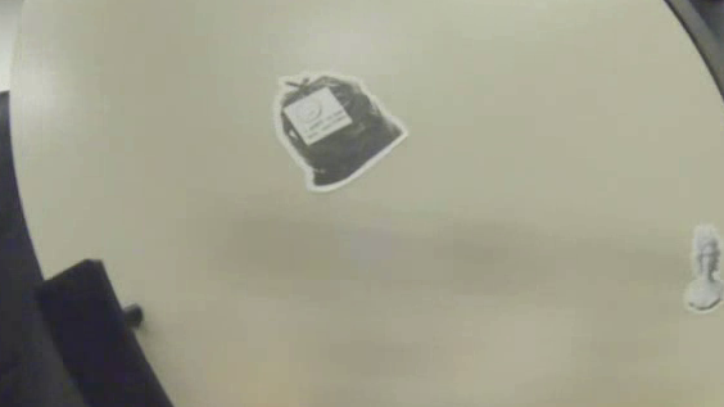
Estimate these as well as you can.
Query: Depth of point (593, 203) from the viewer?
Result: It's roughly 7.5 in from the lens.
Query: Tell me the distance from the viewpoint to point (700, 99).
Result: It's 6.7 in away.
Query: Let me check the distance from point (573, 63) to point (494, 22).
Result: roughly 1.9 in
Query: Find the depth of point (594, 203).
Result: The depth is 7.5 in.
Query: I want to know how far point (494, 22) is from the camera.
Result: 7.8 in, roughly.
